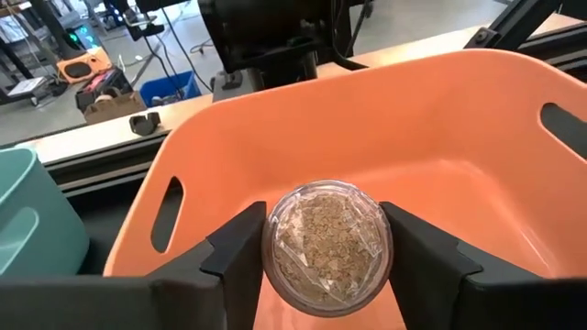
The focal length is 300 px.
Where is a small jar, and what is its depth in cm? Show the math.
Pixel: (326, 232)
Opposite edges: (262, 248), (392, 248)
Span in pixels = 392 − 262 = 130 px
Actual span ≈ 3.7 cm
Distance = focal length × actual span / span in pixels = 300 × 3.7 / 130 = 8.5 cm
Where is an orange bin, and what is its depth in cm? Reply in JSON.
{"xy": [420, 128], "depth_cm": 19.8}
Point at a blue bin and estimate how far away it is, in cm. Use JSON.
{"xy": [160, 87], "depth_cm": 235.3}
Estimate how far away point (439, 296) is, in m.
0.07
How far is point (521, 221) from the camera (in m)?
0.17
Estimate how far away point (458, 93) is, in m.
0.18
